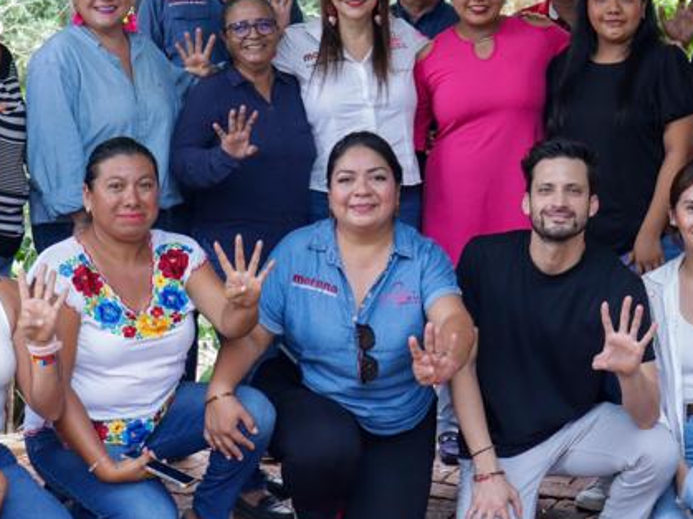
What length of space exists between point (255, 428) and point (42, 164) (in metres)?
1.00

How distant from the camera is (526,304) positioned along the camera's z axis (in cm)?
383

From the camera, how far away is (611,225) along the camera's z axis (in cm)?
413

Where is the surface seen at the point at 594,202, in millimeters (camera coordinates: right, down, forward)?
(680, -156, 3797)

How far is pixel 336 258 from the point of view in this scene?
12.7 feet

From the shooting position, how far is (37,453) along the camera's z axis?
12.7ft

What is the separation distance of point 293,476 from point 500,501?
57 centimetres

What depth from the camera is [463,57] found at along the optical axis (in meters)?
4.30

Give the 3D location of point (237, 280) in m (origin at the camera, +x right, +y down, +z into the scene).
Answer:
(-0.28, 0.05, 3.68)

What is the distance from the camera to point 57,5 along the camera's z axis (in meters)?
12.8

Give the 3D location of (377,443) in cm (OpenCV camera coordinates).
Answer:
(9, 53, 405)

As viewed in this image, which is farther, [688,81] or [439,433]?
[439,433]

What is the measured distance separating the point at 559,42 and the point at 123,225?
1538mm

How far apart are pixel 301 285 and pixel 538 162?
74 centimetres

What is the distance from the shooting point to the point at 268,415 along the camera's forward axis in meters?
3.94

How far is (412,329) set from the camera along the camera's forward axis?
152 inches

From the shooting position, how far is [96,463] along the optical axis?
373 cm

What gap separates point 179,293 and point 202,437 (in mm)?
419

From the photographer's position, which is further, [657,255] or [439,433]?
[439,433]

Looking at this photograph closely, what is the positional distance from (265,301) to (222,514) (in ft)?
2.02
